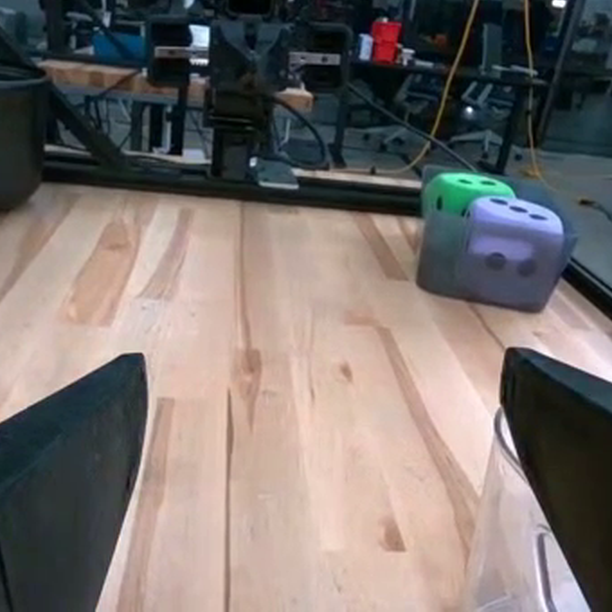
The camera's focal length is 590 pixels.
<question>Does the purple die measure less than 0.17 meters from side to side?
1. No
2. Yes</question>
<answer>2.</answer>
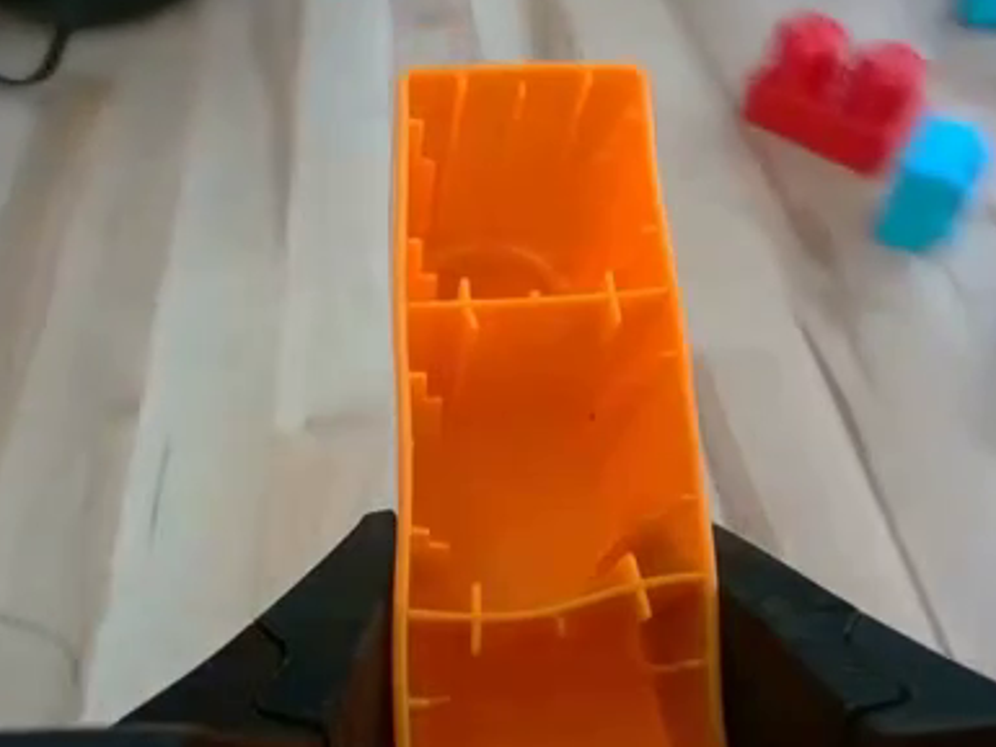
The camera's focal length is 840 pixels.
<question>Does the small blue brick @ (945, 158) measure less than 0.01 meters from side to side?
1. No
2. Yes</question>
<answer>1.</answer>
